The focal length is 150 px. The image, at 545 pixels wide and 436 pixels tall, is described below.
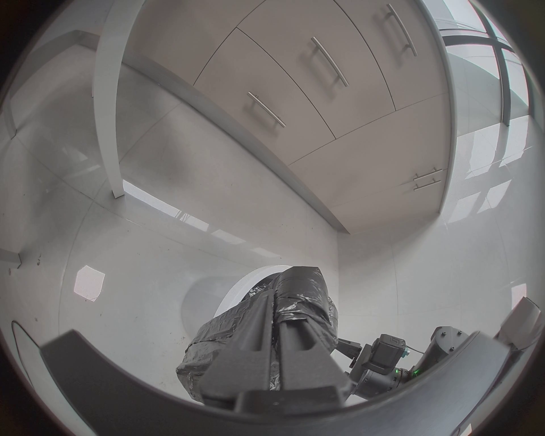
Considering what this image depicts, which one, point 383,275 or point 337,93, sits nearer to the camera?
point 337,93

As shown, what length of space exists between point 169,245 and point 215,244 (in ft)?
0.424

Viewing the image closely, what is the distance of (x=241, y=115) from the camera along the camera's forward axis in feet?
1.367

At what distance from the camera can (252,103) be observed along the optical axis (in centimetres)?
38.0

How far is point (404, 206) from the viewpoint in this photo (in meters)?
0.662

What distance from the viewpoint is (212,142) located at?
1.571 feet

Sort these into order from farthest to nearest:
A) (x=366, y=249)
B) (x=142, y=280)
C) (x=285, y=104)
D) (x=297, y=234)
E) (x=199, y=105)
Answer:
1. (x=366, y=249)
2. (x=297, y=234)
3. (x=199, y=105)
4. (x=285, y=104)
5. (x=142, y=280)

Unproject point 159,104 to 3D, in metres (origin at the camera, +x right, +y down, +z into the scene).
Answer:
(-0.382, -0.388, 0.339)

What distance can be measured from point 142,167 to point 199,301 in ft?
1.241

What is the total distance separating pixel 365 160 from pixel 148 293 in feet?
2.576

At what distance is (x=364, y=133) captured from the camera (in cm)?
39.7

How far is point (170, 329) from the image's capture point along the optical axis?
24.8cm

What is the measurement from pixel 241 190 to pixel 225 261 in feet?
0.857

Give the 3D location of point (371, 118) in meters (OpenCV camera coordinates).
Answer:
(0.311, -0.312, 0.345)

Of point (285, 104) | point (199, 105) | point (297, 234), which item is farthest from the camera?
point (297, 234)

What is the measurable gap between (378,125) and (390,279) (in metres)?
0.876

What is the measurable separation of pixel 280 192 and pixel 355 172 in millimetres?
350

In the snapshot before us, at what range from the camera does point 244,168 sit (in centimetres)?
56.7

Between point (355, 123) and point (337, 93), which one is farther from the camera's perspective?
point (355, 123)

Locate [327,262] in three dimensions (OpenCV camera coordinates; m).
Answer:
(0.365, 0.283, 0.897)

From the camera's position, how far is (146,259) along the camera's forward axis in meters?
0.263

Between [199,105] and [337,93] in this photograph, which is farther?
[199,105]

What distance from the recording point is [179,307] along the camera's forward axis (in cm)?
28.3
